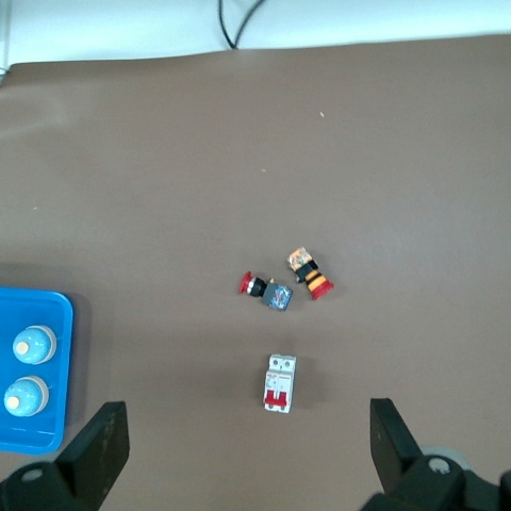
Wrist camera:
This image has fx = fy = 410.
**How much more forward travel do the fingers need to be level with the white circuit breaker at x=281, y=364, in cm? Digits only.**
42.0

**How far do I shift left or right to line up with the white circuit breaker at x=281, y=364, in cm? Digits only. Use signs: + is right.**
+2.3

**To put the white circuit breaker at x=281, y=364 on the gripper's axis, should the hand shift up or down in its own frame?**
down

